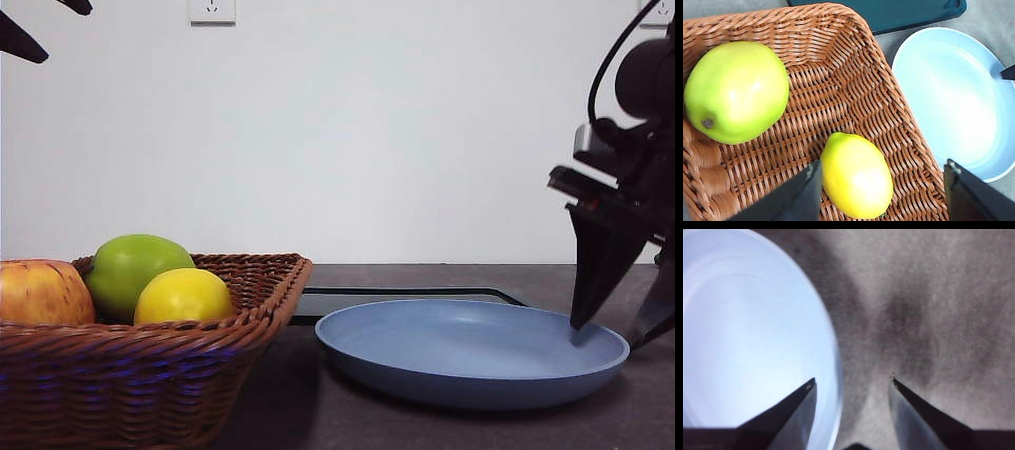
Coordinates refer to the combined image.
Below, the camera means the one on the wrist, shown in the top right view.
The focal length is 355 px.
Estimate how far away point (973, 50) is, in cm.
50.4
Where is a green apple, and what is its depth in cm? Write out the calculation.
Pixel: (737, 92)
Edges: (695, 127), (777, 57)
Span in the image = √((777 - 695)² + (127 - 57)²) = 108 px
Real span ≈ 7.9 cm
Depth = focal length · real span / span in the image = 355 · 7.9 / 108 = 26.0 cm
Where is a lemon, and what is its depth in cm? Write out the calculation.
Pixel: (856, 174)
Edges: (857, 135), (857, 218)
Span in the image = 218 - 135 = 83 px
Real span ≈ 6.9 cm
Depth = focal length · real span / span in the image = 355 · 6.9 / 83 = 29.5 cm
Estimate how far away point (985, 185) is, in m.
0.11
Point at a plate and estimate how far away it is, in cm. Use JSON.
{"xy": [964, 107], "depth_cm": 46.8}
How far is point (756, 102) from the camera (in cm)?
26.3
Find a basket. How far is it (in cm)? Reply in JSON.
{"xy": [862, 44], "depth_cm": 35.5}
